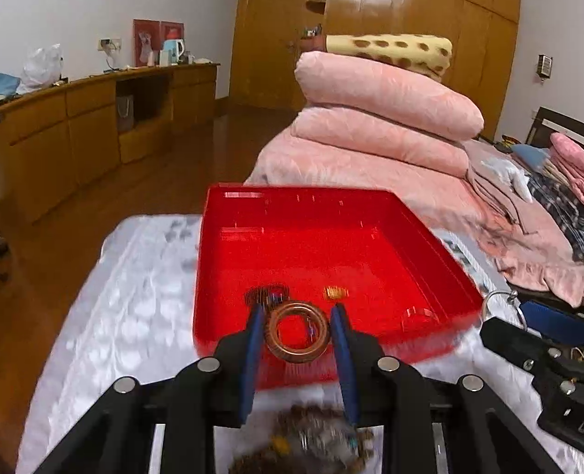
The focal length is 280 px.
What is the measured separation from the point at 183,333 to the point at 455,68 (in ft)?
11.56

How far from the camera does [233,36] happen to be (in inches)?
122.75

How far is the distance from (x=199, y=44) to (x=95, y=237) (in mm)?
2630

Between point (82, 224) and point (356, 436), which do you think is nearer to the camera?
point (356, 436)

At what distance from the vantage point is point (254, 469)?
0.14 meters

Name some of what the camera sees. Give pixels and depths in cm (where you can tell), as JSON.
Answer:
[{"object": "brown beaded strand", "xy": [298, 445]}, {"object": "red tray", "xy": [390, 219], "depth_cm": 38.3}]

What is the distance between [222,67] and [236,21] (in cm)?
72.7

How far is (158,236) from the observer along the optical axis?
0.34 meters

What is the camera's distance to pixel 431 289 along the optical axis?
29.7cm

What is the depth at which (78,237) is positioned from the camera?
1.02m

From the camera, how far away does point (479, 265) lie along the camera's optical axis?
366mm

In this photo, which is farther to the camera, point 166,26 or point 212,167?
point 166,26

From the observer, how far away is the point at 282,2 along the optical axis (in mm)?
2725

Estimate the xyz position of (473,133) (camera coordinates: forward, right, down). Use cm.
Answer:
(76.0, 60.4, -34.9)

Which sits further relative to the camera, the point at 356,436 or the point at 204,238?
the point at 204,238

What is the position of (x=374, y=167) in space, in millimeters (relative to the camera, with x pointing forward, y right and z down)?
(806, 245, -208)

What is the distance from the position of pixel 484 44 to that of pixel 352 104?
2.98m

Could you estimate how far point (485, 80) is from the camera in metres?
2.35
